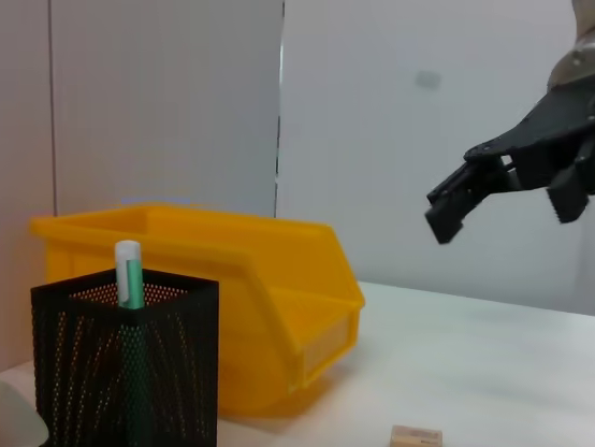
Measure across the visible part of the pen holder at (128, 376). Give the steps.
Physical span ≈ 9.8 cm
Edge pixels: (35, 394), (217, 389)
Span in the image = √((217 − 35)² + (394 − 389)²) = 182 px
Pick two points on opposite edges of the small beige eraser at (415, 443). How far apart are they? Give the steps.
Physical span ≈ 3.0 cm
Edge pixels: (391, 440), (440, 446)
Span in the image = √((440 − 391)² + (446 − 440)²) = 49 px
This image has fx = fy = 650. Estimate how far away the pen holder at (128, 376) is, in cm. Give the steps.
Distance from the camera = focal length × physical span ÷ span in the image = 650 × 9.8 ÷ 182 = 35.0 cm
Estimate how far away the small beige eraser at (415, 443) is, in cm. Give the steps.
Distance from the camera = focal length × physical span ÷ span in the image = 650 × 3.0 ÷ 49 = 39.8 cm
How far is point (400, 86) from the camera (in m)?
0.835
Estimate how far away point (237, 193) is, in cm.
81.8
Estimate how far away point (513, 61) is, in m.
0.788
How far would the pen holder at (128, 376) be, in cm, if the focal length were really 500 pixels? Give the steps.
Distance from the camera = focal length × physical span ÷ span in the image = 500 × 9.8 ÷ 182 = 26.9 cm
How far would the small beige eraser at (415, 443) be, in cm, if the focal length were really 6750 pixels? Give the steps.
Distance from the camera = focal length × physical span ÷ span in the image = 6750 × 3.0 ÷ 49 = 413.3 cm
